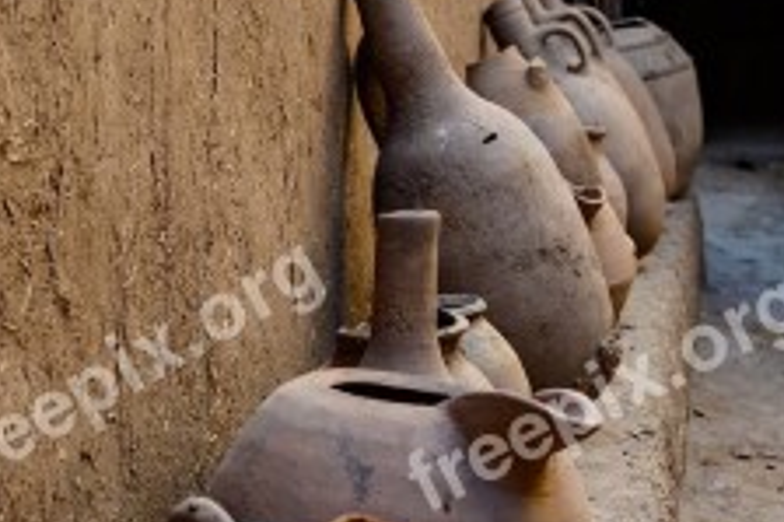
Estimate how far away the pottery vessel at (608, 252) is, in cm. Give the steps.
Opposite edges: (579, 189), (621, 316)
Physical size ≈ 31.3 cm
Size in pixels = √((621 - 579)² + (316 - 189)²) = 134 px
Focal length ≈ 2070 px
Depth = focal length × physical size / size in pixels = 2070 × 31.3 / 134 = 483.5 cm
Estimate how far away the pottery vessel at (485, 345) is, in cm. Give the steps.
Opposite edges: (452, 293), (517, 394)
Physical size ≈ 18.0 cm
Size in pixels = √((517 - 452)² + (394 - 293)²) = 120 px
Depth = focal length × physical size / size in pixels = 2070 × 18.0 / 120 = 310.5 cm
